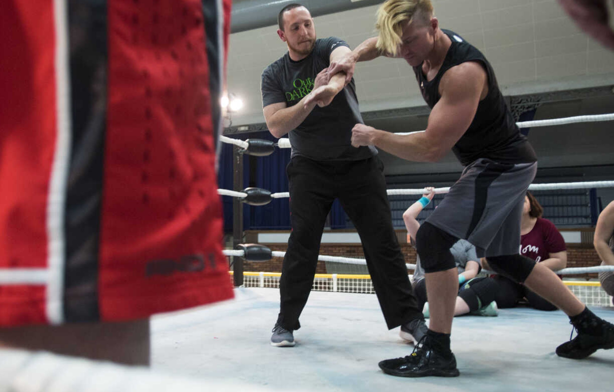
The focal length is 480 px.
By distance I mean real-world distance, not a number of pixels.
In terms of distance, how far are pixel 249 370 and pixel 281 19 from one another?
3.88 ft

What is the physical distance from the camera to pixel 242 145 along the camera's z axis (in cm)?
236

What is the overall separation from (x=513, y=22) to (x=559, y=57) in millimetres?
1196

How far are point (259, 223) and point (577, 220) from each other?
6.11 m

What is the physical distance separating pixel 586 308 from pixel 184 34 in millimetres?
1398

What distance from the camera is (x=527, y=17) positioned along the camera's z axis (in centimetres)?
599

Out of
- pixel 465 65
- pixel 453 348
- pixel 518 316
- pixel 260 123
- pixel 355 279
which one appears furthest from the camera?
pixel 260 123

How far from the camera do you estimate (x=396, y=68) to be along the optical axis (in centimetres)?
724

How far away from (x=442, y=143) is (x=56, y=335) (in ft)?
3.56

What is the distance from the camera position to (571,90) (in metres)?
7.21

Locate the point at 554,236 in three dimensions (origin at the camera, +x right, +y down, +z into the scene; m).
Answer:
(1.25, 0.21, 2.47)

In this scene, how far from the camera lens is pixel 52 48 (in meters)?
0.34

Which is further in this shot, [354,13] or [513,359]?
[354,13]

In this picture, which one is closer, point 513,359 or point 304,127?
point 513,359

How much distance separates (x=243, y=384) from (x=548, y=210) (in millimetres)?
9935

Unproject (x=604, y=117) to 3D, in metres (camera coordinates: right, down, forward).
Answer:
(1.24, -0.33, 2.07)

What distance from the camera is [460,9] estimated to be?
584 cm

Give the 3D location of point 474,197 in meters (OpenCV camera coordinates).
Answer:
(0.46, 0.00, 1.34)

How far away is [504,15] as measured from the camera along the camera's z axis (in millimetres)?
5945

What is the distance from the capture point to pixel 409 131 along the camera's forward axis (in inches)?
406

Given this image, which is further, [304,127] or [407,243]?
[407,243]

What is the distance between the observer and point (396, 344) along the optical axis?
59.3 inches

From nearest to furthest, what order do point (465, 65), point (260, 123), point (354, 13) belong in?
point (465, 65) → point (354, 13) → point (260, 123)
